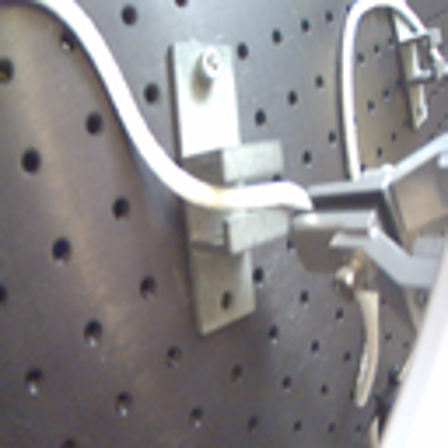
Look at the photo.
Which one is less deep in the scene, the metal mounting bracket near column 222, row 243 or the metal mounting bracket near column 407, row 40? metal mounting bracket near column 222, row 243
